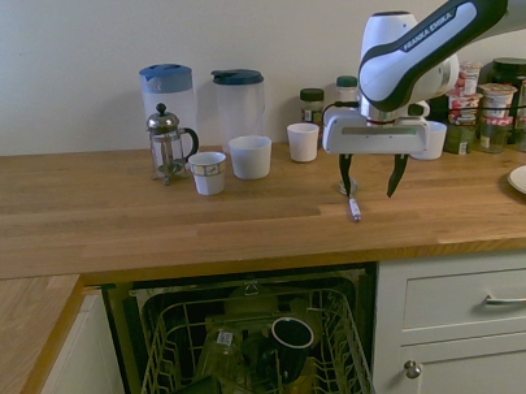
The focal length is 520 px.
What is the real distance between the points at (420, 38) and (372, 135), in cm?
27.1
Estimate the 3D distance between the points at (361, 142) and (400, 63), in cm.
24.2
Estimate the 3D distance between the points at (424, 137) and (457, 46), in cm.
29.6
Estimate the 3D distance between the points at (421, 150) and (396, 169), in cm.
6.1
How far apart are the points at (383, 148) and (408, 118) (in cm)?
7.3
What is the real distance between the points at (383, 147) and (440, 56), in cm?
28.9
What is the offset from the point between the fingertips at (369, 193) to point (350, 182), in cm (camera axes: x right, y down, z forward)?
-4.1, -2.0, -2.9
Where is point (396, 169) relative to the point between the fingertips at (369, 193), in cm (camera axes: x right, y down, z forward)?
5.0, -4.5, -3.3
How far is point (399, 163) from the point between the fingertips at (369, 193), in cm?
8.8
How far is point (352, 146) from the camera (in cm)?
97.0
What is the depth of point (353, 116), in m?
0.943
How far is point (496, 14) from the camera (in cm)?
65.1
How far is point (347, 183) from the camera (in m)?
1.016
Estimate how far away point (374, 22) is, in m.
0.861
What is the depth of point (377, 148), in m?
0.977
